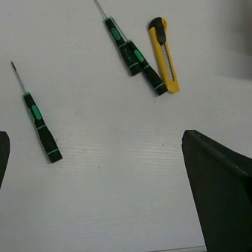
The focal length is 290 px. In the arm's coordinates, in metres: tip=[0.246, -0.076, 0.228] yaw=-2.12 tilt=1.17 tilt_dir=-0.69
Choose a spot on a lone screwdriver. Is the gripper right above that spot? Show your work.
Lone screwdriver: pixel (37, 120)
Going straight down, the gripper lands at: (46, 163)
Offset right in the image ≈ -0.015 m
Offset up in the image ≈ 0.054 m
Image right, in the arm's axes = (cos(yaw), sin(yaw)) = (cos(-2.12), sin(-2.12)) = (-0.522, -0.853)
Image up, in the arm's axes = (-sin(yaw), cos(yaw)) = (0.853, -0.522)
Move = offset right × image right + offset up × image up = -0.015 × (-0.522, -0.853) + 0.054 × (0.853, -0.522) = (0.054, -0.015) m
Target = tip + move = (0.246, -0.076) + (0.054, -0.015) = (0.300, -0.091) m
Length of the move = √(0.054² + (-0.015)²) = 0.056 m
Lined up (within 0.02 m)? 0.056 ≥ 0.02, so no
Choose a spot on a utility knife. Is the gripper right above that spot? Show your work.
Utility knife: pixel (164, 56)
Going straight down, the gripper lands at: (46, 163)
Offset right in the image ≈ 0.176 m
Offset up in the image ≈ 0.169 m
Image right, in the arm's axes = (cos(yaw), sin(yaw)) = (cos(-2.12), sin(-2.12)) = (-0.522, -0.853)
Image up, in the arm's axes = (-sin(yaw), cos(yaw)) = (0.853, -0.522)
Move = offset right × image right + offset up × image up = 0.176 × (-0.522, -0.853) + 0.169 × (0.853, -0.522) = (0.052, -0.238) m
Target = tip + move = (0.246, -0.076) + (0.052, -0.238) = (0.298, -0.314) m
Length of the move = √(0.052² + (-0.238)²) = 0.244 m
Lined up (within 0.02 m)? 0.244 ≥ 0.02, so no
